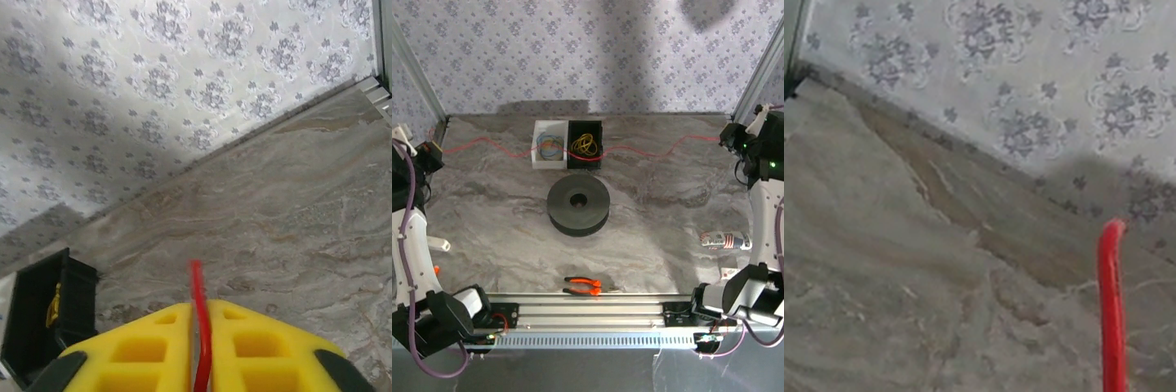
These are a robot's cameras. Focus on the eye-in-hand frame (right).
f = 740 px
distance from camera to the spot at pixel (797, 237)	49.2 centimeters
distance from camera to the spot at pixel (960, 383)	45.9 centimeters
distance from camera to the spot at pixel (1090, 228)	59.4 centimeters
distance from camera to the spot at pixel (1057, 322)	51.8 centimeters
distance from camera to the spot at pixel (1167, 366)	52.5 centimeters
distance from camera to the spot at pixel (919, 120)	61.3 centimeters
